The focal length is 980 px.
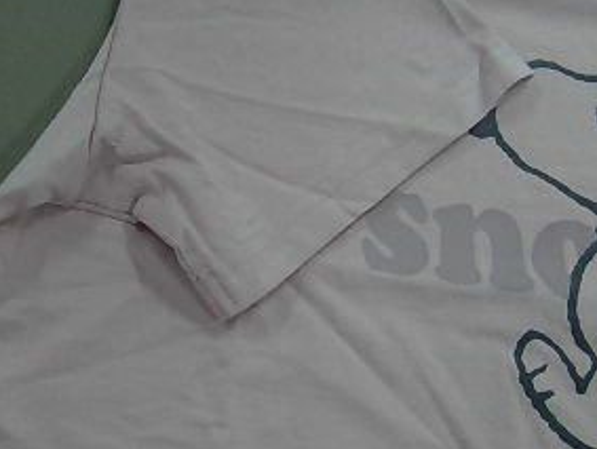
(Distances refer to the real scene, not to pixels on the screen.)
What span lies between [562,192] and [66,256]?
0.198m

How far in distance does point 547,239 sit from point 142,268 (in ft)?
0.524

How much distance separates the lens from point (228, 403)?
331 millimetres

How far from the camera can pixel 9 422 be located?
30.5 centimetres

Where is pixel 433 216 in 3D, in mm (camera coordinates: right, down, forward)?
(50, -3, 384)

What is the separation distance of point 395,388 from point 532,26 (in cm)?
17.4

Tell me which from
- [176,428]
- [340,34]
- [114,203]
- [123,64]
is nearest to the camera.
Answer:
[176,428]

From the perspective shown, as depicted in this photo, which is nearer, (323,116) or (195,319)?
(195,319)

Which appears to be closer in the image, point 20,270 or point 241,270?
point 20,270

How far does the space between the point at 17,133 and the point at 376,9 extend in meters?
0.157

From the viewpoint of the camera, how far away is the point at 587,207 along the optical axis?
408 millimetres

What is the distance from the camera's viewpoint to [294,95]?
1.268ft

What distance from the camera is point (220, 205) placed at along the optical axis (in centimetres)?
35.2

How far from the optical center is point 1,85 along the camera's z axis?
0.351 metres

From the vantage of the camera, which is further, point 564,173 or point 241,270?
point 564,173

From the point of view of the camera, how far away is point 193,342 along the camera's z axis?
1.099 ft

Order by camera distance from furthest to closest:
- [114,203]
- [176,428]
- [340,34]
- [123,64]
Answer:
[340,34]
[123,64]
[114,203]
[176,428]

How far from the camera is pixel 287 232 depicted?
0.360m

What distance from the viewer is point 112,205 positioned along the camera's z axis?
344 mm

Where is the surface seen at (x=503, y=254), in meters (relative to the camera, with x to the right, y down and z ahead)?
(0.077, 0.012, 0.387)

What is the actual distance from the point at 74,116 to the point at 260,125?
71mm

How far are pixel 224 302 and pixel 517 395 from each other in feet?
0.372

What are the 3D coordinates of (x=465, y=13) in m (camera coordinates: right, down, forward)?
(0.067, -0.087, 0.425)
